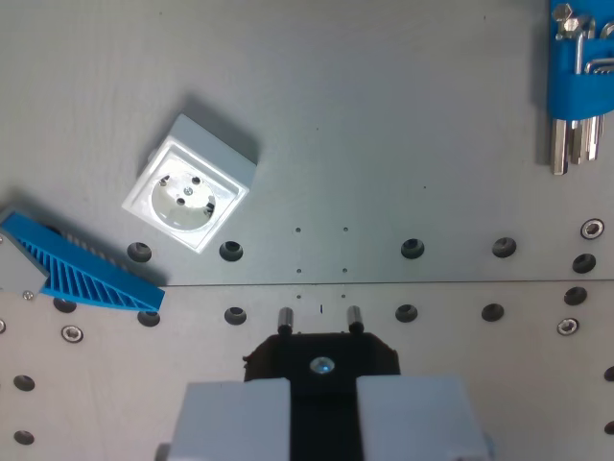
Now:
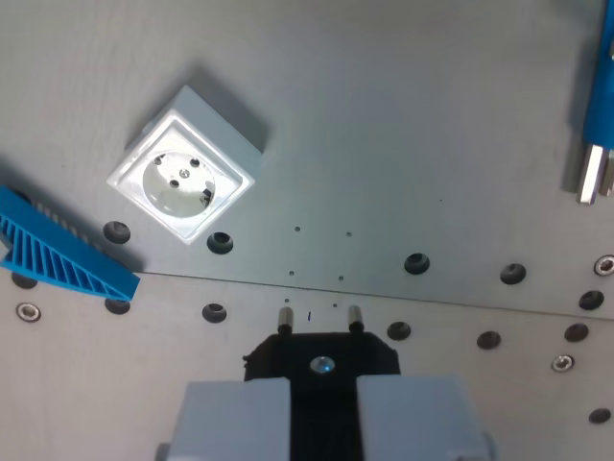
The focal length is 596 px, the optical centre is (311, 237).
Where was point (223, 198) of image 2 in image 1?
[223, 208]
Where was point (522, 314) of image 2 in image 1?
[520, 285]
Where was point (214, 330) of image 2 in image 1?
[237, 332]
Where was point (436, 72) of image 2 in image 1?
[400, 72]
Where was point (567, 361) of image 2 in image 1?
[572, 324]
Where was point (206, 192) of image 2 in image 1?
[209, 205]
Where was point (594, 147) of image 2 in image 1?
[558, 121]
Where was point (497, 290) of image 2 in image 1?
[492, 264]
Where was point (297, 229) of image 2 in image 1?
[298, 229]
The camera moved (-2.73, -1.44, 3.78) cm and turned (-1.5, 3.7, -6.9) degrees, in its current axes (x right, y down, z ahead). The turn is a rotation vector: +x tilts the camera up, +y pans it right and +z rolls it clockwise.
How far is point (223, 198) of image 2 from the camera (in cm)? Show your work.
Same point in image 1: (223, 208)
Lens distortion: small
Corrected for the turn = (223, 208) rotated by (1.5, -3.7, 6.9) degrees = (188, 179)
Shift in x = 188 - 223 = -35 px
Pixels from centre = 188 - 311 = -123 px
Depth = (focal length · move right - pixels from centre · move ahead) / shift = (596 · (-2.73) - (-123) · 3.78) / (-35) = (-1627.08 - (-464.94)) / (-35) = -1162.14 / (-35) = 33.2 cm
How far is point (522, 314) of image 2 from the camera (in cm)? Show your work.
Same point in image 1: (520, 285)
Lens distortion: small
Corrected for the turn = (520, 285) rotated by (1.5, -3.7, 6.9) degrees = (471, 290)
Shift in x = 471 - 522 = -51 px
Pixels from centre = 471 - 311 = 160 px
Depth = (focal length · move right - pixels from centre · move ahead) / shift = (596 · (-2.73) - 160 · 3.78) / (-51) = (-1627.08 - 604.8) / (-51) = -2231.88 / (-51) = 43.8 cm
